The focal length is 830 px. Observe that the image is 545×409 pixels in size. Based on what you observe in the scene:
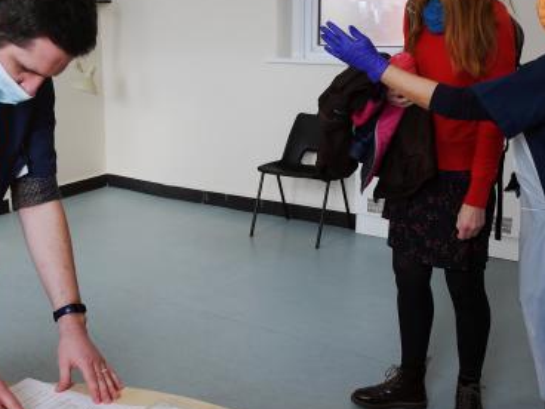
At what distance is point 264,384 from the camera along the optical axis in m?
3.06

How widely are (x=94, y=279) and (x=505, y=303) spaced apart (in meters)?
2.00

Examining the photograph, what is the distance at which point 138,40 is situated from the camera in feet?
19.2

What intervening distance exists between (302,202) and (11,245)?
1813 millimetres

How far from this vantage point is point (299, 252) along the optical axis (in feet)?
15.3

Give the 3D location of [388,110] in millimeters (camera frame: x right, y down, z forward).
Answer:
(352, -285, 2561)

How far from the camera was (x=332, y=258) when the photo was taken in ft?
15.0

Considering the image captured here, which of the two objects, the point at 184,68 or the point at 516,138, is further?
the point at 184,68

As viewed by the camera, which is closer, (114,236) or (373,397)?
(373,397)

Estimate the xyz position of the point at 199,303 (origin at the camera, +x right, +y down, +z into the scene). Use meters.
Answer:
(-0.34, 0.46, 3.90)

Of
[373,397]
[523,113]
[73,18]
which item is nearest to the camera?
[73,18]

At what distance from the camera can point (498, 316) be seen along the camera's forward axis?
3.77 meters

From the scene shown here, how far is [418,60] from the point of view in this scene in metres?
2.52

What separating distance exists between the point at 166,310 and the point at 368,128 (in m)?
1.58

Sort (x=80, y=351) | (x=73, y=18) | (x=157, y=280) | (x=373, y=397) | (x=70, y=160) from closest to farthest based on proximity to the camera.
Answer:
(x=73, y=18) → (x=80, y=351) → (x=373, y=397) → (x=157, y=280) → (x=70, y=160)

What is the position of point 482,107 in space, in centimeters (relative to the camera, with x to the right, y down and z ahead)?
(48, -22, 197)

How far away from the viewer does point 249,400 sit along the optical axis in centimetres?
295

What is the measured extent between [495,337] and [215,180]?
2619 millimetres

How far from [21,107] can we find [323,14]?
386cm

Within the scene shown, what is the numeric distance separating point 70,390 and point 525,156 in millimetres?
1205

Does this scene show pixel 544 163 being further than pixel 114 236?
No

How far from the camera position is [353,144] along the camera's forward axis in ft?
8.64

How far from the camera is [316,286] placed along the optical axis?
13.5 ft
